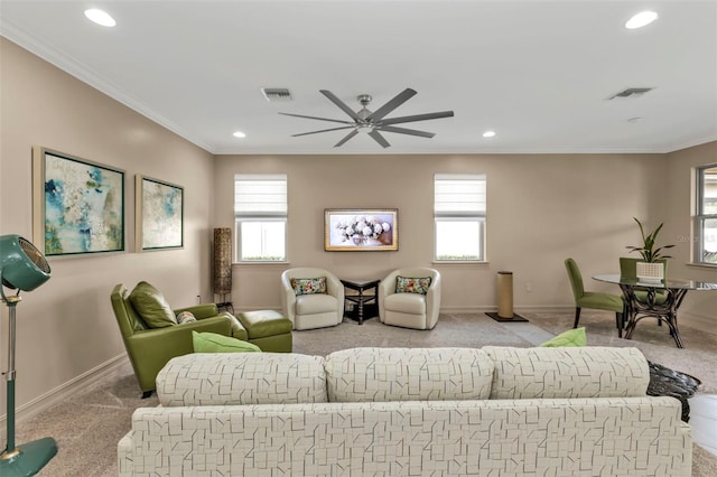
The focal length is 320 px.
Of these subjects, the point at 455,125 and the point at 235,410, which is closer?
the point at 235,410

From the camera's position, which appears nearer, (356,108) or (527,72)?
(527,72)

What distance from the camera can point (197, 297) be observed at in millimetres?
4875

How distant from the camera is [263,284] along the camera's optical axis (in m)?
5.46

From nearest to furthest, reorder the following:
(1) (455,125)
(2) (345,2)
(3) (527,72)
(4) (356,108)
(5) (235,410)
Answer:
(5) (235,410) → (2) (345,2) → (3) (527,72) → (4) (356,108) → (1) (455,125)

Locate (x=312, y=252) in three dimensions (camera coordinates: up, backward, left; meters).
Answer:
(-0.24, -5.48, 0.79)

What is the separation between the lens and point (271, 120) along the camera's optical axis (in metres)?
4.04

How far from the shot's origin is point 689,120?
4051 millimetres

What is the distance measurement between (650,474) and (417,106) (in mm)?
3342

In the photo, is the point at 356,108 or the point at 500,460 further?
the point at 356,108

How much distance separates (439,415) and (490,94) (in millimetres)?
3189

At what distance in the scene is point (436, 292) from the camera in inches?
182

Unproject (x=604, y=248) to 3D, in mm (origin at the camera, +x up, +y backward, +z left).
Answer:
(-160, -5426, -4119)

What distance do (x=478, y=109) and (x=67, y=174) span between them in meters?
4.01

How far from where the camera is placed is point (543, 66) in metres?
2.75

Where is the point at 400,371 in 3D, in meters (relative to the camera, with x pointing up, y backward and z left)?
(-0.52, -1.26, -0.16)

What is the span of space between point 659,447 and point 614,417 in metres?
0.21

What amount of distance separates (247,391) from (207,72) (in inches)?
109

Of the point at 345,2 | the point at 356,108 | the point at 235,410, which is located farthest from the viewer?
the point at 356,108

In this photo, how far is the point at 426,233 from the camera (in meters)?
5.49

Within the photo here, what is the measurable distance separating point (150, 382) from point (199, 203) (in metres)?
3.02

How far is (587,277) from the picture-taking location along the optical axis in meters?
5.45

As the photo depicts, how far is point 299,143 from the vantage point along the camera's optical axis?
5.14 metres
